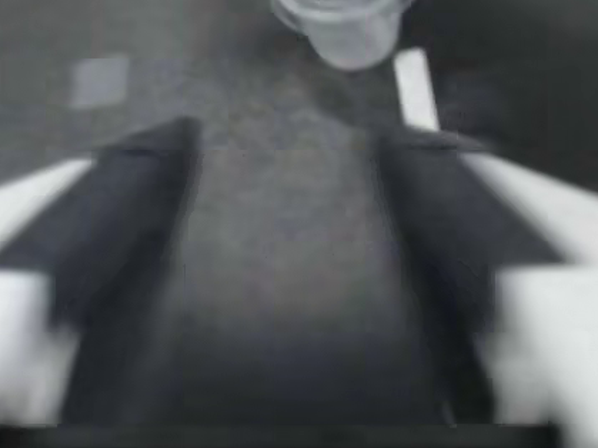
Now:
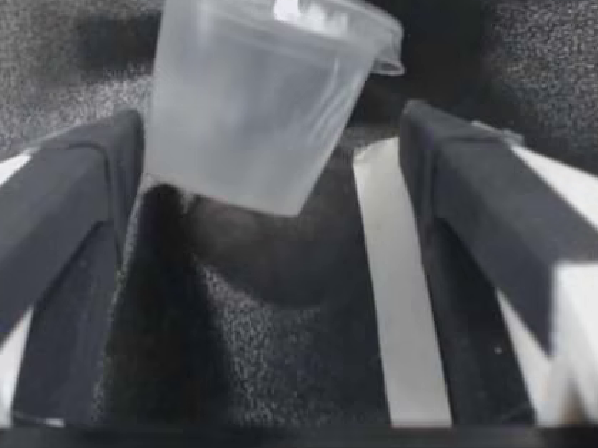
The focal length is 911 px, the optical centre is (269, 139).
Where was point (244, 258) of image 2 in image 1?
[333, 108]
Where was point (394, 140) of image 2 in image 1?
[418, 51]
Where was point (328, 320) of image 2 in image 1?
[379, 134]
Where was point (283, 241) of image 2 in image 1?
[355, 100]
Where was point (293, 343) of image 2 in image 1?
[360, 145]
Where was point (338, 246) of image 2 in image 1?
[386, 101]
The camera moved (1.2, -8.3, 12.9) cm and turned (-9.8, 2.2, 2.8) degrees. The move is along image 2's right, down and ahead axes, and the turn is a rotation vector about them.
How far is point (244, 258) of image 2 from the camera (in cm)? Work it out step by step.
Match in image 1: (333, 108)
Lens distortion: small
Without the rotation = (333, 108) rotated by (9.8, -2.2, -2.8) degrees = (293, -53)
Parallax in y = -53 - 258 = -311 px
Pixels from centre = -53 - 139 = -192 px
Depth = (focal length * move down - pixels from centre * move ahead) / parallax = (911 * (-8.3) - (-192) * 12.9) / (-311) = (-7561.3 - (-2476.8)) / (-311) = -5084.5 / (-311) = 16.3 cm
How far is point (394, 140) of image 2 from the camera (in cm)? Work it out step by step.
Match in image 1: (418, 51)
Lens distortion: small
Without the rotation = (418, 51) rotated by (9.8, -2.2, -2.8) degrees = (378, -116)
Parallax in y = -116 - 140 = -256 px
Pixels from centre = -116 - 139 = -255 px
Depth = (focal length * move down - pixels from centre * move ahead) / parallax = (911 * (-8.3) - (-255) * 12.9) / (-256) = (-7561.3 - (-3289.5)) / (-256) = -4271.8 / (-256) = 16.7 cm
